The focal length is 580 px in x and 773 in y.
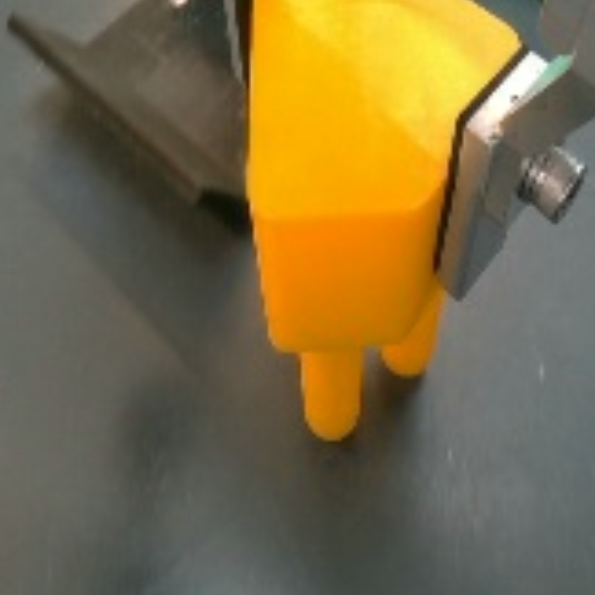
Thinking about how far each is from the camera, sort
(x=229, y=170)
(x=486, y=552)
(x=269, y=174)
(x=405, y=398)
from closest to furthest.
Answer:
(x=269, y=174), (x=486, y=552), (x=405, y=398), (x=229, y=170)

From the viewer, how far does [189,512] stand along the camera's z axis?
0.640 ft

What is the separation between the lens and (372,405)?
206mm

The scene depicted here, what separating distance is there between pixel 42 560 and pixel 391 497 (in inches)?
4.49

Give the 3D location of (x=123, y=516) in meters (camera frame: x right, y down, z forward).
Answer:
(-0.057, 0.054, 0.196)

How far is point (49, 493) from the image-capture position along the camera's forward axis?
20.1 cm

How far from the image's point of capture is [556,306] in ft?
0.711

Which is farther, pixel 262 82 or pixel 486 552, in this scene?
pixel 486 552

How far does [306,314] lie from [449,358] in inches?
3.87

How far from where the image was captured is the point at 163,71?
0.272 metres

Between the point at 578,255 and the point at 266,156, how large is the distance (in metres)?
0.164

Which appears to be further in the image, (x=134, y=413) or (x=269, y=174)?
(x=134, y=413)

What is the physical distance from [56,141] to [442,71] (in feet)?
0.665

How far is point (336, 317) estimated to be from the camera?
5.23 inches

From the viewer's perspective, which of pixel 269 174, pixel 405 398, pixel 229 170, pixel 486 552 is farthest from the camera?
pixel 229 170

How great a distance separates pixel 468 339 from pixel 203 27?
0.173m

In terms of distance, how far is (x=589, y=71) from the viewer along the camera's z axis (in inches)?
3.47

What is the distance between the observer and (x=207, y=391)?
21.2 cm

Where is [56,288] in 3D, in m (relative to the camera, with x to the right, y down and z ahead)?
(-0.096, -0.003, 0.234)

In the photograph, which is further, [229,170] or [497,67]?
[229,170]

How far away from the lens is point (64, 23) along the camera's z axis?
301 mm

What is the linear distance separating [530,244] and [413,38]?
125 mm

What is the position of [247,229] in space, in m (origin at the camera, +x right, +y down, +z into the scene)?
(-0.020, -0.021, 0.240)
